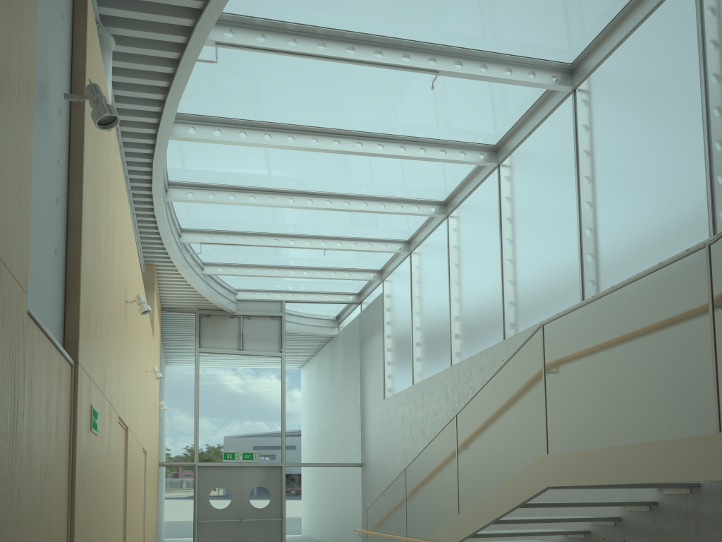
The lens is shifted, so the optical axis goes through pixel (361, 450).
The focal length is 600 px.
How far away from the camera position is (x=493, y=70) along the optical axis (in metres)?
6.52

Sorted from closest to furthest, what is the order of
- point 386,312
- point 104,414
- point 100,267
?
point 100,267 < point 104,414 < point 386,312

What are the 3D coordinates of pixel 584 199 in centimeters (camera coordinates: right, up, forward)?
(247, 277, 661)

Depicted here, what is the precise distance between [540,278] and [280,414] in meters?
8.02

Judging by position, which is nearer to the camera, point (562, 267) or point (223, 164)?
point (562, 267)

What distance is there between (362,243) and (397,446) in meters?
4.00

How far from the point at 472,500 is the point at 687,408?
8.61ft

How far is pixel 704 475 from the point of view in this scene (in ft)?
10.3

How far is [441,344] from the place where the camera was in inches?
405

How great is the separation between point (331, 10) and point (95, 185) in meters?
3.58

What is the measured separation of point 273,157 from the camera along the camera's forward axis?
27.1 feet

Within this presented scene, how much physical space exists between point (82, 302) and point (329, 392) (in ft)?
37.5

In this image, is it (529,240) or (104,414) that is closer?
(104,414)

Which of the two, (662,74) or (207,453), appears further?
(207,453)

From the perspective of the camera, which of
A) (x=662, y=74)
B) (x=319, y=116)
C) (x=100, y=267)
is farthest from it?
(x=319, y=116)

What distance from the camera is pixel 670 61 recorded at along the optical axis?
17.9 ft

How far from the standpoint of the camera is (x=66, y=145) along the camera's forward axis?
3.06m

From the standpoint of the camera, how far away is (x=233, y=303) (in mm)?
13950

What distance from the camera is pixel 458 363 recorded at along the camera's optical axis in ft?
31.3

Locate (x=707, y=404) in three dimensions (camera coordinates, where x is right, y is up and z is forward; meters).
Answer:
(1.82, 0.24, 3.15)

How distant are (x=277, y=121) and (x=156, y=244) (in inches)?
136

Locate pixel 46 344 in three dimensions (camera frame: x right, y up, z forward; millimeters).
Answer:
(-1301, 438, 2482)

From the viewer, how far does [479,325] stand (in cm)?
893
